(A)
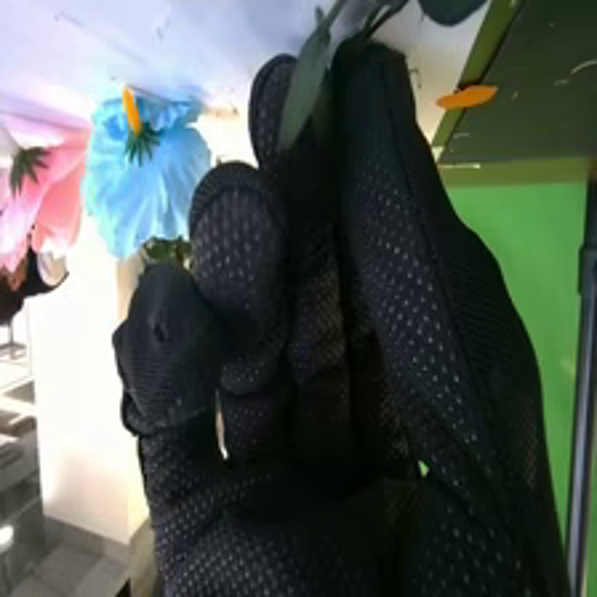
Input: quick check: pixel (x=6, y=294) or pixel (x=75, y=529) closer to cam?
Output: pixel (x=6, y=294)
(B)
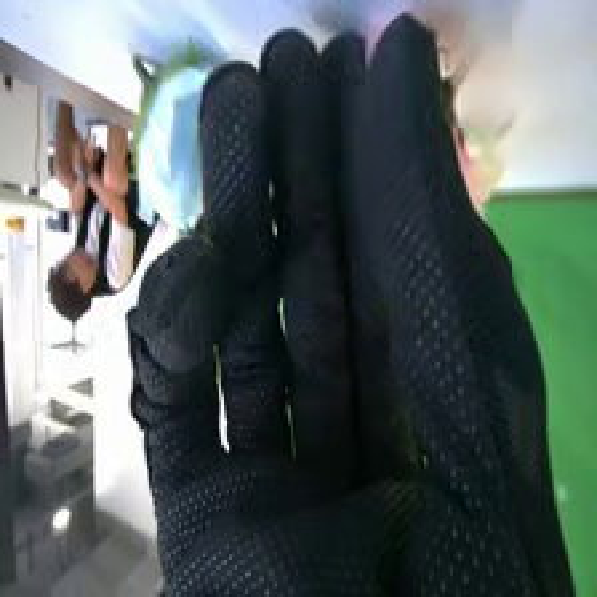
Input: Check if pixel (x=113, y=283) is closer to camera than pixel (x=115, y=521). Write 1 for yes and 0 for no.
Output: 1
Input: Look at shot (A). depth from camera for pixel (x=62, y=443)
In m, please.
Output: 2.98
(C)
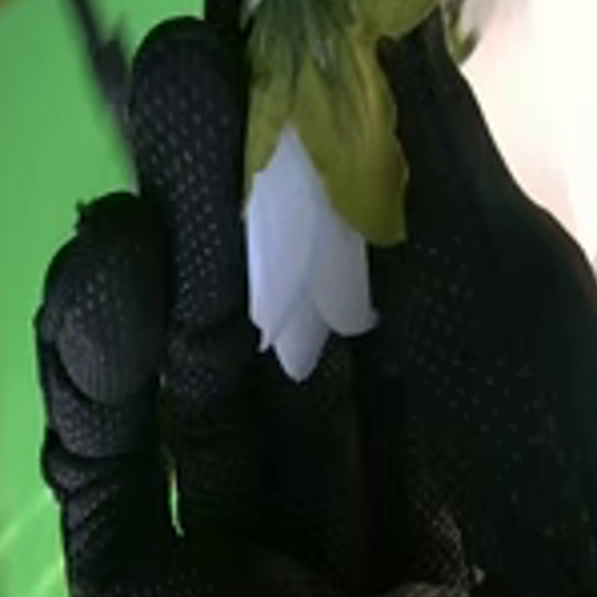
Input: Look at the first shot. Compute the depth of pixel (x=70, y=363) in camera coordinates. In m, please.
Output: 2.90
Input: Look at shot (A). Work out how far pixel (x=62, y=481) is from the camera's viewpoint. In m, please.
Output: 3.01
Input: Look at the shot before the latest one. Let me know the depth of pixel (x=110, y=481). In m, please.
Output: 3.21
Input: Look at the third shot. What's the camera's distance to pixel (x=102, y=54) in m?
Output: 0.35
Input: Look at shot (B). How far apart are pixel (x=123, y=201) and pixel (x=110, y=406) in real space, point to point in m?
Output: 1.76
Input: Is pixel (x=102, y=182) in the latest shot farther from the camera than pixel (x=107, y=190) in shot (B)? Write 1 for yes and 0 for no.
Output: 0
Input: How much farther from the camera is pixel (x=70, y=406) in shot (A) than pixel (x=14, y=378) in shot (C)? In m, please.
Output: 1.92
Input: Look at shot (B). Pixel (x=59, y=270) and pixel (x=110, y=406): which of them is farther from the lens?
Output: pixel (x=110, y=406)
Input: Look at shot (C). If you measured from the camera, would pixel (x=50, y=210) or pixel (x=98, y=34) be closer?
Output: pixel (x=98, y=34)
